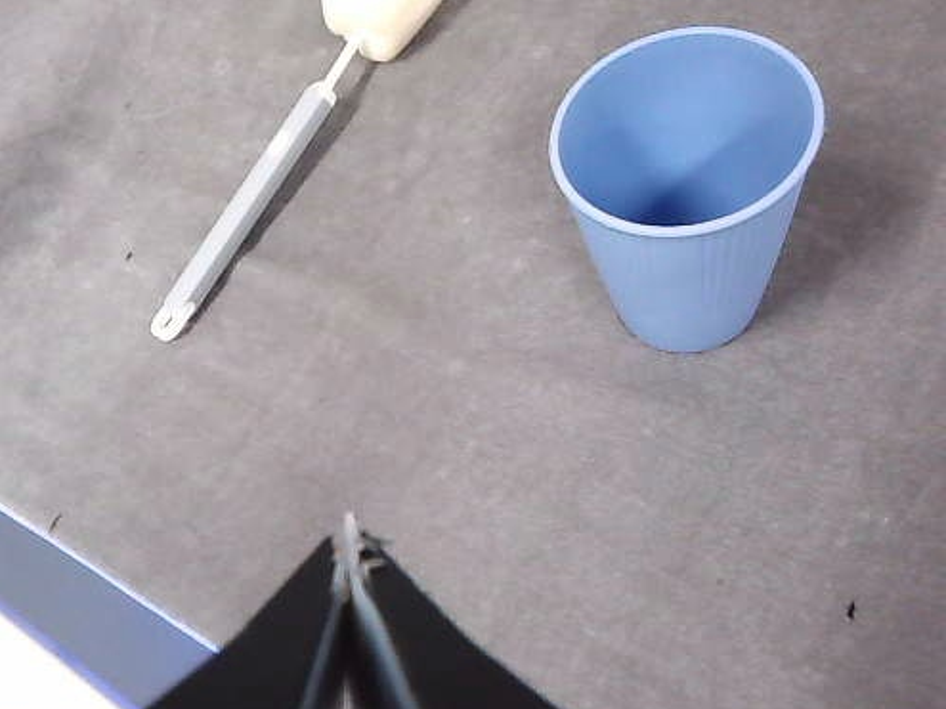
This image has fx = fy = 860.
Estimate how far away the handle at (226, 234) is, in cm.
46.8
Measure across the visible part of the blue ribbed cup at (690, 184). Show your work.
Actual size ≈ 8.0 cm
Opposite edges: (551, 133), (787, 221)
Size in pixels = √((787 - 551)² + (221 - 133)²) = 252 px
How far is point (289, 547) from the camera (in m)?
0.382
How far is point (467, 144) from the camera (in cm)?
44.2
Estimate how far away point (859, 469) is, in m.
0.316
